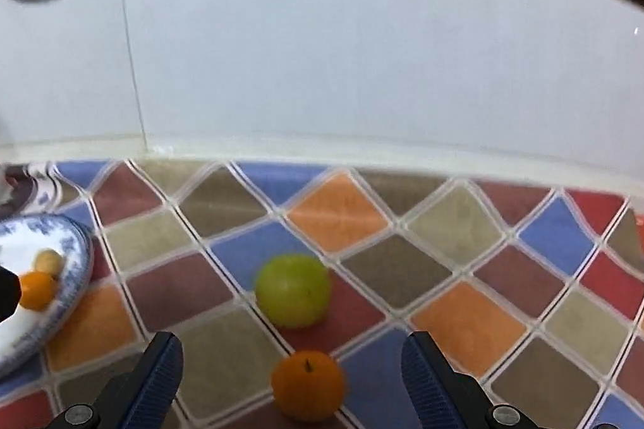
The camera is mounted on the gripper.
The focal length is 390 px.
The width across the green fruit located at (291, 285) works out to 2 inches.
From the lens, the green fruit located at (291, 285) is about 9 inches away.
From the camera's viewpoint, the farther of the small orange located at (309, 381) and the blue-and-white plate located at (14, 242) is the blue-and-white plate.
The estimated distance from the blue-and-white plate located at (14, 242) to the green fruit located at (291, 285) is 12 inches.
